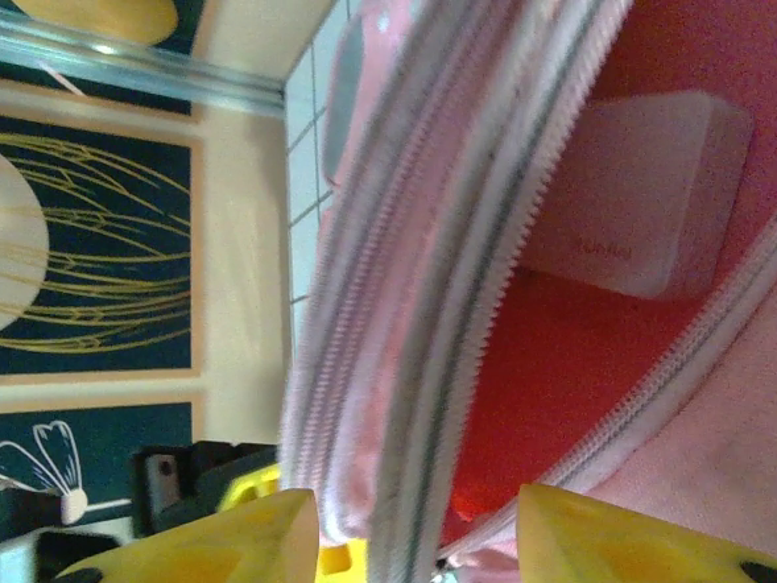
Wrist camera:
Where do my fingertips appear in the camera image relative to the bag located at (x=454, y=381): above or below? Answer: Below.
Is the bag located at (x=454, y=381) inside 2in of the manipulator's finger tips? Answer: Yes.
